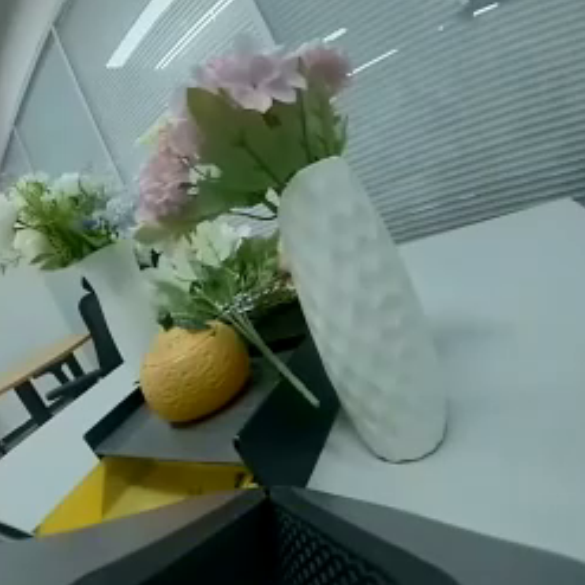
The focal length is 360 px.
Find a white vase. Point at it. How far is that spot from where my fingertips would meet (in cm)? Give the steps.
Where the fingertips would meet: pixel (249, 480), depth ≈ 10.7 cm
White vase: pixel (354, 283), depth ≈ 19.3 cm
Ahead = object depth − fingertip depth = 19.3 − 10.7 = 8.6 cm
Right of the fingertips ≈ 5.3 cm
Down from the fingertips ≈ -6.9 cm
Total distance = √(ahead² + right² + down²) = √(8.6² + 5.3² + (-6.9)²) = 12.2 cm
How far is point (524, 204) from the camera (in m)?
0.798
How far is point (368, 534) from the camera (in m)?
0.075
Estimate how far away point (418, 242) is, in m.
0.704
